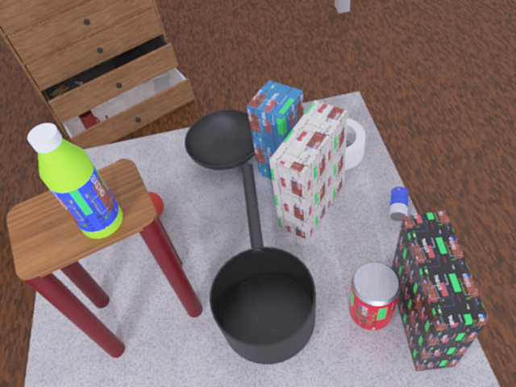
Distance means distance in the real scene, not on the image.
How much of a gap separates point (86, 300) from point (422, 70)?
2.05 meters

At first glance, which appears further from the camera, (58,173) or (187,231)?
(187,231)

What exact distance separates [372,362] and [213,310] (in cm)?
26.9

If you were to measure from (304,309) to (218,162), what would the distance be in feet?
1.28

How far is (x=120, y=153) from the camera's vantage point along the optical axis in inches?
43.31

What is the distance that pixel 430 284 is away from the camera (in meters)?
0.61

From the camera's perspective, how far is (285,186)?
0.80 metres

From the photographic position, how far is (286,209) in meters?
0.85

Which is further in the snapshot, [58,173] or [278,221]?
[278,221]

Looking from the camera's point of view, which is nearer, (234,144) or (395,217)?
(395,217)

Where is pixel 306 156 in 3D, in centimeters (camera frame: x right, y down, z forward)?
(7.9, -6.1, 75.8)

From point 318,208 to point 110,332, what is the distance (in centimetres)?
42.4

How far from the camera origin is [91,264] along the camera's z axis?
0.92 m

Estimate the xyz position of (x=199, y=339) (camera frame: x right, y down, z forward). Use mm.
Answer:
(-101, 251, 807)

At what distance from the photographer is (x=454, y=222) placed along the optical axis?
1822 millimetres

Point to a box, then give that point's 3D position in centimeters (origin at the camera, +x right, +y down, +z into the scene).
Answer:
(272,120), at (2.7, -13.2, 84.3)

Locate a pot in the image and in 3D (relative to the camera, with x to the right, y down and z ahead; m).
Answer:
[264, 295], at (0.011, 0.183, 0.837)

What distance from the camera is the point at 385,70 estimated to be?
94.35 inches

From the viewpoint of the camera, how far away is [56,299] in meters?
0.62
